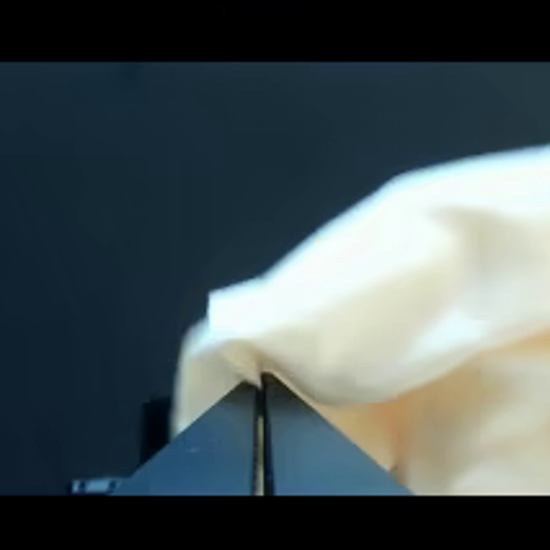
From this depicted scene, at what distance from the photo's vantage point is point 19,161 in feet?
0.791

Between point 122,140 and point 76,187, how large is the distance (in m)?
0.027

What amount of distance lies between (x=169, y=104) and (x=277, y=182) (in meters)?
0.055

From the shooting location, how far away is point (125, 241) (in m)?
0.238

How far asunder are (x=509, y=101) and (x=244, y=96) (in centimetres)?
11.5

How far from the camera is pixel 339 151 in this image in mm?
258

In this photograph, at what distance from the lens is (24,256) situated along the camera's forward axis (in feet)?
0.761

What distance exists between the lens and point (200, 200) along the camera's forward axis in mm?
246

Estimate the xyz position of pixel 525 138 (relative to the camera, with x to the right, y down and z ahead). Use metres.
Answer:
(0.107, -0.059, 0.270)

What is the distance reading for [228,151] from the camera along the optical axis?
0.830ft

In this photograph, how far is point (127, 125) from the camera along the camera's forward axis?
0.251 meters

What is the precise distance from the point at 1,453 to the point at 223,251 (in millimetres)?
108

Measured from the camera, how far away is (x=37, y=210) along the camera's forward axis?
23.7 cm

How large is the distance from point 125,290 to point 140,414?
0.153ft

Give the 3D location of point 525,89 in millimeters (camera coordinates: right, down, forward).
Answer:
(109, -81, 276)

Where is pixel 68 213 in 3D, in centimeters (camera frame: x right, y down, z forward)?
(-8.0, -2.4, 23.8)

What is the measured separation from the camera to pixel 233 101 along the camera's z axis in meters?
0.259
